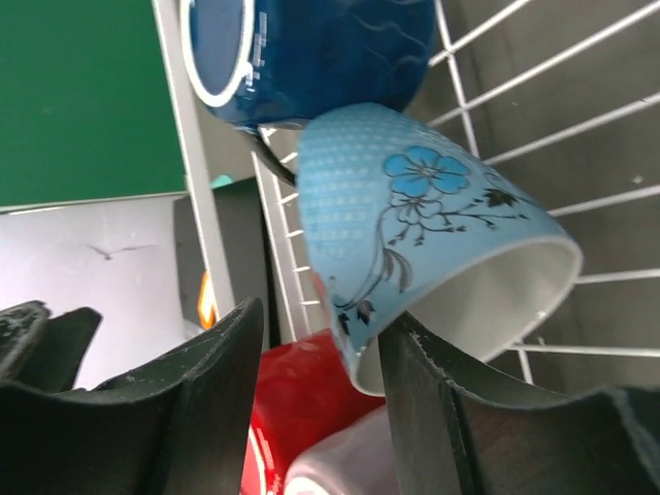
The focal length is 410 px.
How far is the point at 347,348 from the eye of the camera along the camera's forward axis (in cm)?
12.1

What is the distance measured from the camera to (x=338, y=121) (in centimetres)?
16.1

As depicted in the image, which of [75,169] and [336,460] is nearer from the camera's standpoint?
[336,460]

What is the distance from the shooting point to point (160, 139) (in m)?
0.591

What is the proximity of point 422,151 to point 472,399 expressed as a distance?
96mm

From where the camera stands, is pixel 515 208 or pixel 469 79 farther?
pixel 469 79

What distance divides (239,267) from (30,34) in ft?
1.347

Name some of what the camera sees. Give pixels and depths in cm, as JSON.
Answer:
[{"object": "teal mug", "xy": [413, 205], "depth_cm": 12.1}]

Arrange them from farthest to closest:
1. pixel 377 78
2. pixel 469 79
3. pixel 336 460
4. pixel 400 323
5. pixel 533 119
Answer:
pixel 469 79
pixel 533 119
pixel 377 78
pixel 336 460
pixel 400 323

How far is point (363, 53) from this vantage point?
160mm

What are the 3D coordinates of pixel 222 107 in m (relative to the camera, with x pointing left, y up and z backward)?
(0.045, 0.060, -0.167)

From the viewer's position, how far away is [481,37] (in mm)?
208

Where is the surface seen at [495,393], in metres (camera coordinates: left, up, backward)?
(-0.027, -0.024, -0.067)

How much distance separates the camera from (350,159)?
0.470ft

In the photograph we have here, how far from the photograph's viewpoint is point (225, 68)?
0.516 feet

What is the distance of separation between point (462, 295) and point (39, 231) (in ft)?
2.092

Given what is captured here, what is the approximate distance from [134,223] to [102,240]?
0.055m

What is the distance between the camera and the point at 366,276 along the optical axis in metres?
0.118
